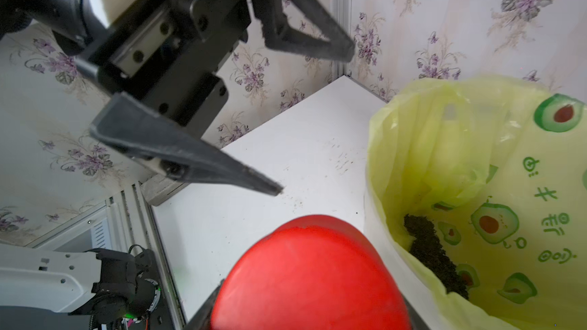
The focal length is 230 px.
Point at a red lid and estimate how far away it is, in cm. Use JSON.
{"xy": [310, 310], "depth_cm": 7.5}
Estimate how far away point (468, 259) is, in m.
0.380
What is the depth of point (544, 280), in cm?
26.1
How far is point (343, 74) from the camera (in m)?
0.841
